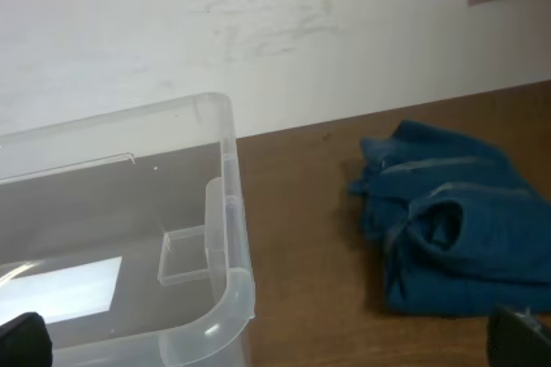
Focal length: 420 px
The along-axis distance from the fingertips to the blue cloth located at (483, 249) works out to 0.150 m.
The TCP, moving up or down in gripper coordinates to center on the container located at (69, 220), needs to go 0.141 m down.
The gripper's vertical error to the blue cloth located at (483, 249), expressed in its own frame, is 0.076 m down.
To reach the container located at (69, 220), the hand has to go left.
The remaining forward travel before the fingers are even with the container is 0.295 m.
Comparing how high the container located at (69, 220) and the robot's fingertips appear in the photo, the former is higher.
